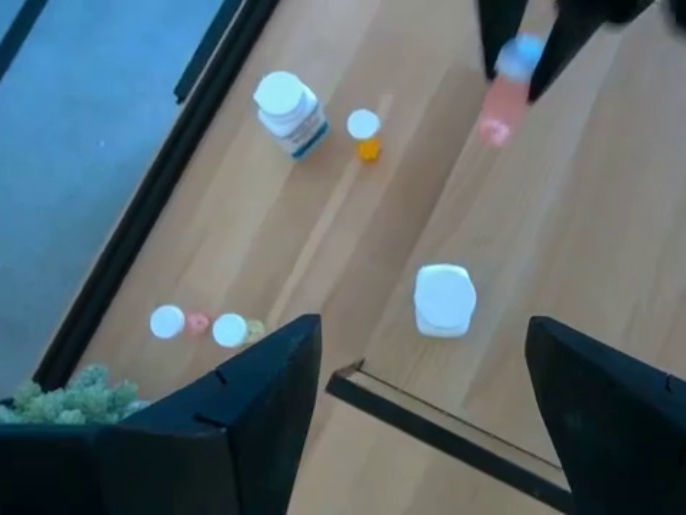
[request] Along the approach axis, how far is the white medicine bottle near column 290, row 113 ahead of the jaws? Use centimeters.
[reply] 30.5 centimeters.
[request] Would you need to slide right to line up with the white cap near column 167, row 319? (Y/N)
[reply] N.
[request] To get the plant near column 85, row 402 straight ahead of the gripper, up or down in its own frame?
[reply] Down.
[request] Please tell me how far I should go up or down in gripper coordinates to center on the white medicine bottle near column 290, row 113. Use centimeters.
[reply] 4.1 centimeters up.
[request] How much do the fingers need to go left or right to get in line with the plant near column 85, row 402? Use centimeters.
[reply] 22.2 centimeters to the left.
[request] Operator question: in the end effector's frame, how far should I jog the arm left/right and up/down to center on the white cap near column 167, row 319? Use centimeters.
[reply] 18.8 centimeters to the left and 11.8 centimeters down.
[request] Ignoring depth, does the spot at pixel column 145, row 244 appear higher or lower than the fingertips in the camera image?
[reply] Higher.
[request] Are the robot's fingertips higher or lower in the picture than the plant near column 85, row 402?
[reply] Higher.
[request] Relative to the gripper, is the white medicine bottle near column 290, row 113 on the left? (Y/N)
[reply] Y.
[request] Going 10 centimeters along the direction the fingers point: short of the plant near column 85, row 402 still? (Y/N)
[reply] Y.
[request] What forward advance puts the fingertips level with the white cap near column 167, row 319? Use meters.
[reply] 0.243 meters.
